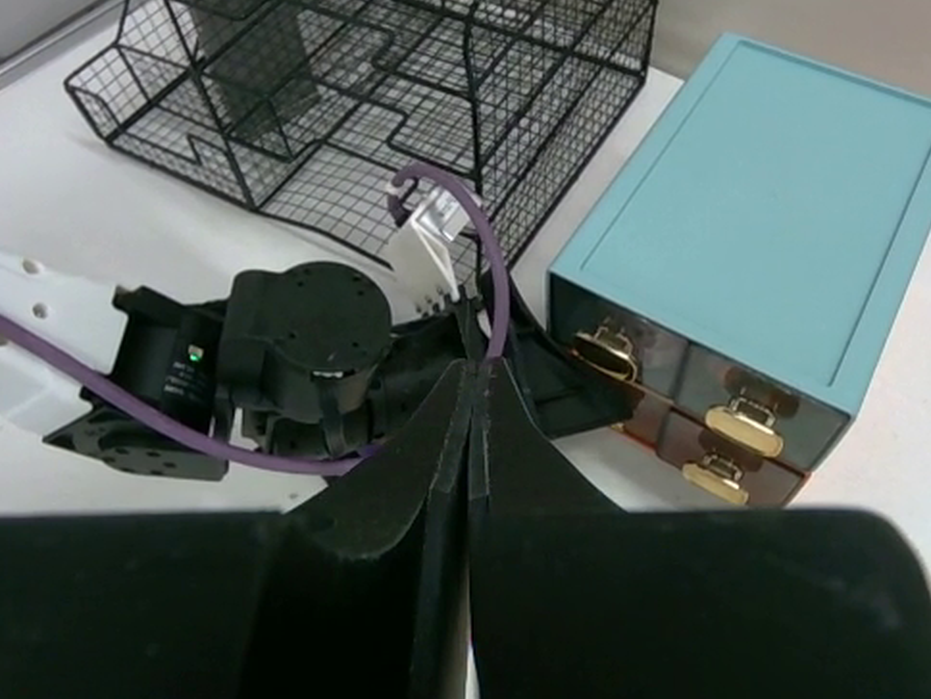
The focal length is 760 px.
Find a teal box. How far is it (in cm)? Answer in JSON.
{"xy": [731, 280], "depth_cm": 38.6}
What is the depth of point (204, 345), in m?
0.344
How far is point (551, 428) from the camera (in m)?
0.424
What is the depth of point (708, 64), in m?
0.483
